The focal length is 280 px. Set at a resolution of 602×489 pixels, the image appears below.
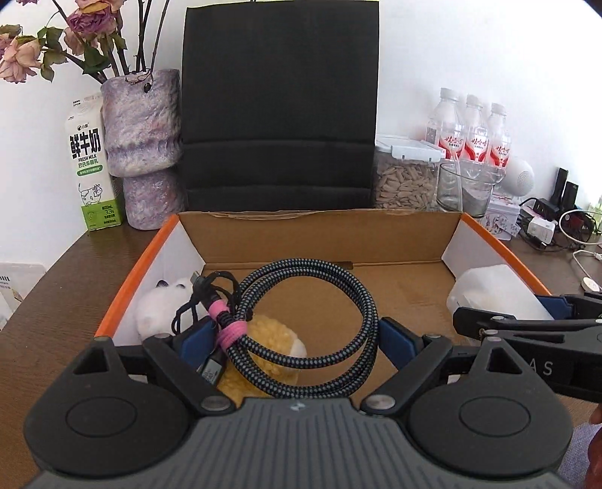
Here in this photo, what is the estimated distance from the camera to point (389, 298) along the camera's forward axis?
0.905 feet

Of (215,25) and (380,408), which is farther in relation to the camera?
(215,25)

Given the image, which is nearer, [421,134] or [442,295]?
[442,295]

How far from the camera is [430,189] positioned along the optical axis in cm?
38.0

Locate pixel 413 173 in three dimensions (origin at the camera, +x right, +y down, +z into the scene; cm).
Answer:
(16.4, -11.2, 36.9)

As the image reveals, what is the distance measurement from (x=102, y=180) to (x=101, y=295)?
0.219 m

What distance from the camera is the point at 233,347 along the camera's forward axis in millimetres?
132

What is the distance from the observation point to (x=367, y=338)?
5.40 inches

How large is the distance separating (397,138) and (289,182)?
0.203 meters

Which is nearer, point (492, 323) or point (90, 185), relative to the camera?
point (492, 323)

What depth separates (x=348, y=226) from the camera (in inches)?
11.60

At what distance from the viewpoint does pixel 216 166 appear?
35.6cm

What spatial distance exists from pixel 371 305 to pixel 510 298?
0.342 feet

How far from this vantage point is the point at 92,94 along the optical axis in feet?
1.029

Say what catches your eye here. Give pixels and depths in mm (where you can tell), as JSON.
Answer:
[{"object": "coiled black-and-white braided cable", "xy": [339, 286]}, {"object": "purple vase", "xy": [142, 151], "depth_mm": 327}, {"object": "open cardboard box", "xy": [319, 218], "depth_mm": 288}, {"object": "white plush toy", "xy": [157, 307], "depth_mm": 161}, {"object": "milk carton", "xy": [90, 166], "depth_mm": 350}, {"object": "black paper bag", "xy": [278, 105], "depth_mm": 320}]

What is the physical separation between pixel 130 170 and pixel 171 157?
6.2 centimetres

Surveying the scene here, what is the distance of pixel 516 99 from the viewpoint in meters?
0.387

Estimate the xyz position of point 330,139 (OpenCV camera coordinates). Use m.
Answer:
(0.041, -0.145, 0.342)
